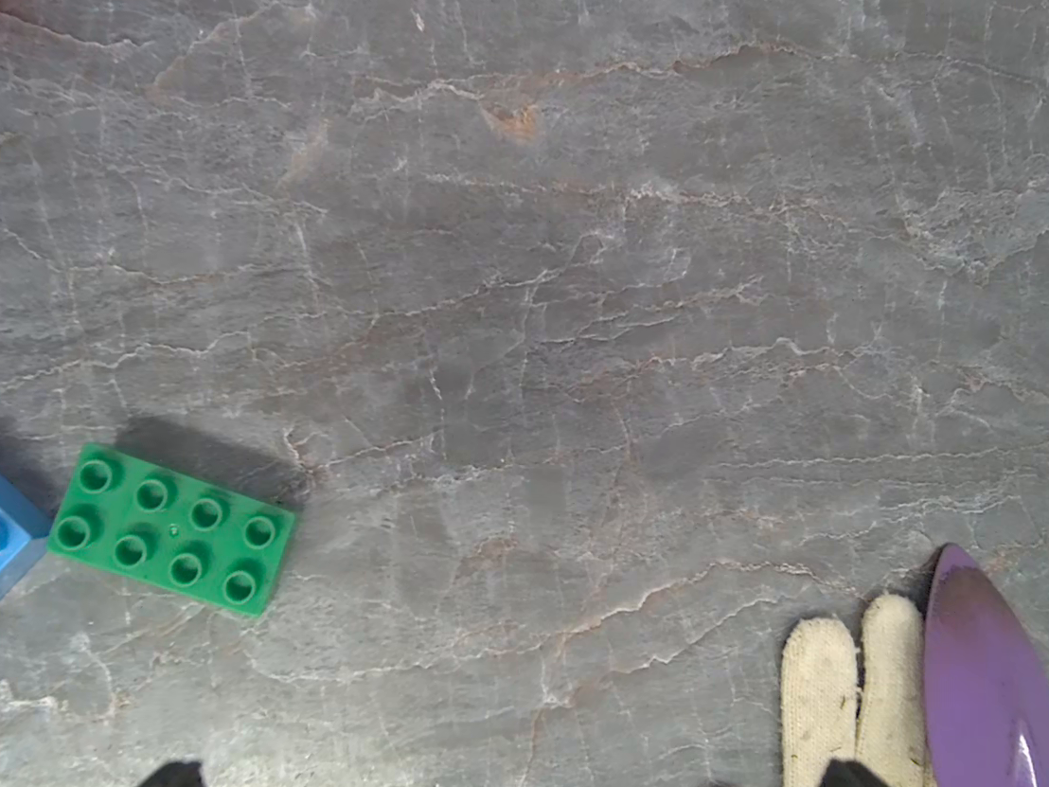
Does a rightward nudge carry the green brick seen at (x=144, y=522) away from the centre or toward the centre of the image?

Toward the centre

Which side edge, right or left, could the green brick seen at (x=144, y=522) reach with the shorter sideways trip?

Left

